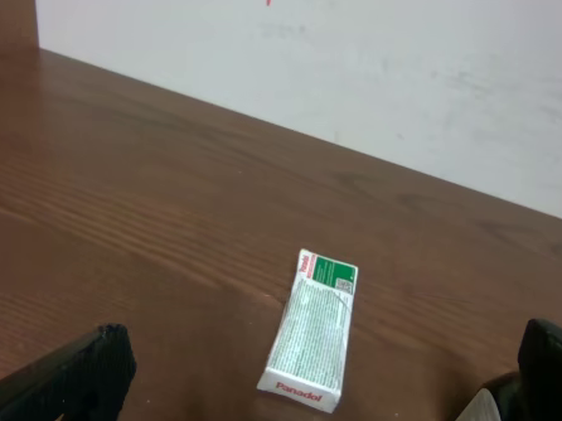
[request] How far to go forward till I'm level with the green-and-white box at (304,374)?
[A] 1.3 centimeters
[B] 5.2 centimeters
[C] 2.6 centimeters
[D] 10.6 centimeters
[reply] D
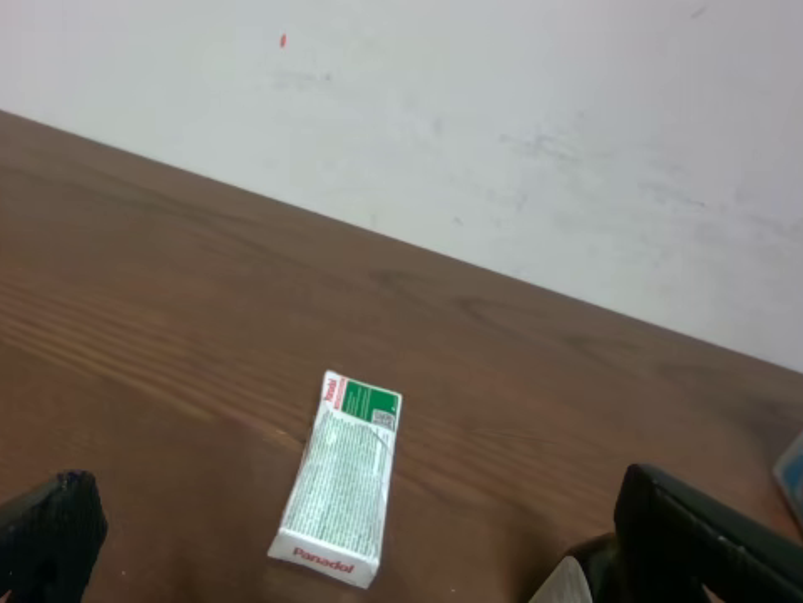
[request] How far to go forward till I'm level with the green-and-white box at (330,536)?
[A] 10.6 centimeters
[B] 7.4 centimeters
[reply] A
